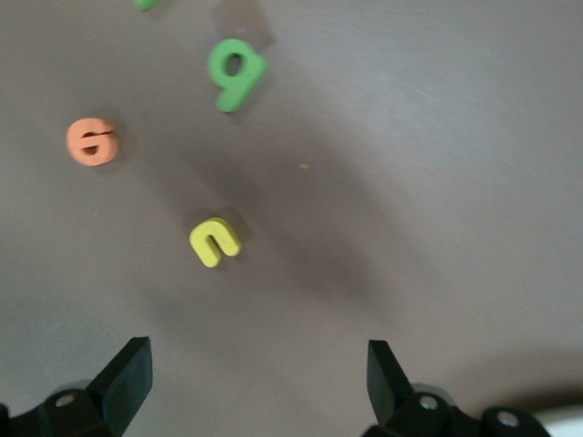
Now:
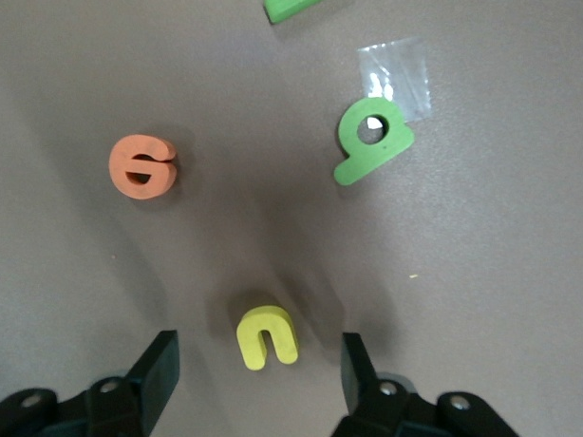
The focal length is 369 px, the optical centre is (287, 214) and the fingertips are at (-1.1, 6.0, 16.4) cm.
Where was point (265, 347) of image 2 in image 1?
[214, 247]
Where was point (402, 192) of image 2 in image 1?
[275, 106]
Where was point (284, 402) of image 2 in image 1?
[243, 287]
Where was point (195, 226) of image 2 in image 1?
[141, 175]
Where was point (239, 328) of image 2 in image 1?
[191, 238]
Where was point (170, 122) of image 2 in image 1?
[101, 103]
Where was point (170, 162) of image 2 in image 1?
[110, 133]
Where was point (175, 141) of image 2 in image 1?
[109, 117]
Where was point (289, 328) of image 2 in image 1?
[225, 229]
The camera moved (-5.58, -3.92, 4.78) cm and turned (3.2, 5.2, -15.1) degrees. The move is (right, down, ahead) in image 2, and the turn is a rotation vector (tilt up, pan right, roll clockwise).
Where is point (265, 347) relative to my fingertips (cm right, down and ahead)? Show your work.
Same point in image 1: (214, 247)
Lens distortion: small
Without the rotation = (214, 247) rotated by (-3.2, -5.2, 15.1) degrees = (169, 243)
Disparity in y = 243 - 347 = -104 px
Pixels from centre = 243 - 214 = 29 px
Depth = (focal length * move down - pixels from centre * move ahead) / disparity = (369 * (-3.92) - 29 * 4.78) / (-104) = (-1446.48 - 138.62) / (-104) = -1585.1 / (-104) = 15.2 cm
Right of the camera = (x - centre x) * depth / focal length = (265 - 287) * 15.2 / 369 = -0.9 cm
Down from the camera = (y - centre y) * depth / focal length = (347 - 214) * 15.2 / 369 = 5.5 cm
From the fingertips = (right, down, depth) - fingertips = (-0.9, 5.5, 15.2) - (-1.1, 6.0, 16.4) = (0.2, -0.5, -1.2) cm
Between the fingers? yes
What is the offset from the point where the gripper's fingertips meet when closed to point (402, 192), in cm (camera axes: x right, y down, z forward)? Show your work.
Same point in image 1: (275, 106)
Lens distortion: small
Without the rotation = (275, 106) rotated by (-3.2, -5.2, 15.1) degrees = (268, 124)
Disparity in x = 268 - 402 = -134 px
Pixels from centre = 268 - 287 = -19 px
Depth = (focal length * move right - pixels from centre * move ahead) / disparity = (369 * (-5.58) - (-19) * 4.78) / (-134) = (-2059.02 - (-90.82)) / (-134) = -1968.2 / (-134) = 14.7 cm
Right of the camera = (x - centre x) * depth / focal length = (402 - 287) * 14.7 / 369 = 4.6 cm
Down from the camera = (y - centre y) * depth / focal length = (192 - 214) * 14.7 / 369 = -0.9 cm
From the fingertips = (right, down, depth) - fingertips = (4.6, -0.9, 14.7) - (-1.1, 6.0, 16.4) = (5.7, -6.9, -1.7) cm
Between the fingers? no
